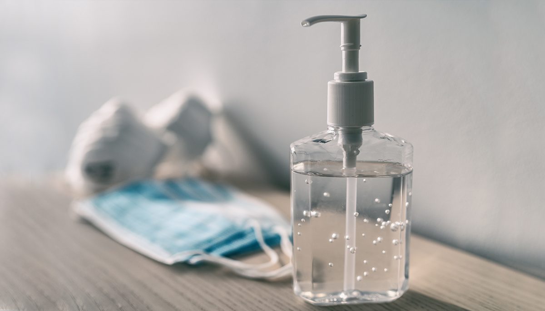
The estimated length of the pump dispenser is 0.165 meters.
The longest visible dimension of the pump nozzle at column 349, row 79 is 0.072 meters.
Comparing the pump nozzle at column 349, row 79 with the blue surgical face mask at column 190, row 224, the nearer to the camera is the pump nozzle.
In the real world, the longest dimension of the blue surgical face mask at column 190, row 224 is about 0.161 meters.
